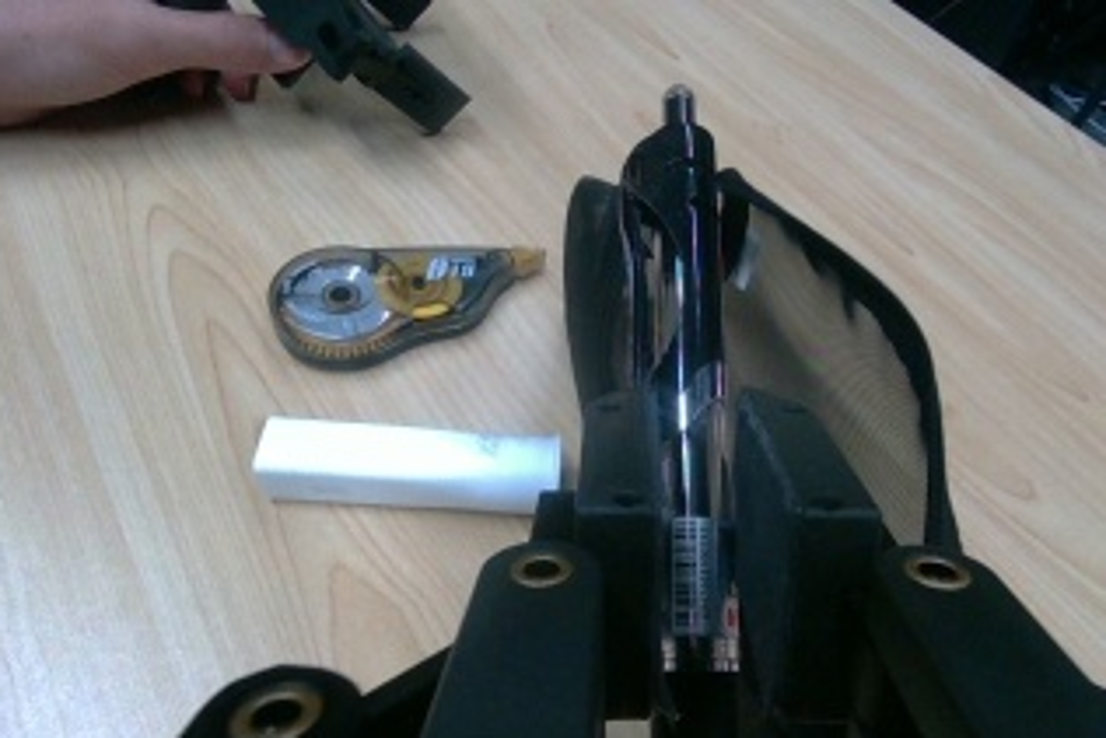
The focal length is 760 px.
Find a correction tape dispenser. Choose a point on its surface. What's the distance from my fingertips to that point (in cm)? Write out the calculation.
Where the fingertips would meet: pixel (678, 463), depth ≈ 11.2 cm
Correction tape dispenser: pixel (376, 302), depth ≈ 26.7 cm
Ahead = object depth − fingertip depth = 26.7 − 11.2 = 15.5 cm
Right of the fingertips ≈ -9.4 cm
Down from the fingertips ≈ -4.7 cm
Total distance = √(ahead² + right² + down²) = √(15.5² + (-9.4)² + (-4.7)²) = 18.7 cm
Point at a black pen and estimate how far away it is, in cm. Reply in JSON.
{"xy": [684, 330], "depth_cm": 12.2}
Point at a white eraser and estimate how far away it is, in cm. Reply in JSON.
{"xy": [404, 463], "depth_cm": 22.4}
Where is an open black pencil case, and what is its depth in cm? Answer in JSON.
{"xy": [855, 330], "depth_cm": 23.1}
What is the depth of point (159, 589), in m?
0.211
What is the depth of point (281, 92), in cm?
35.4
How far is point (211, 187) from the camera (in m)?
0.309
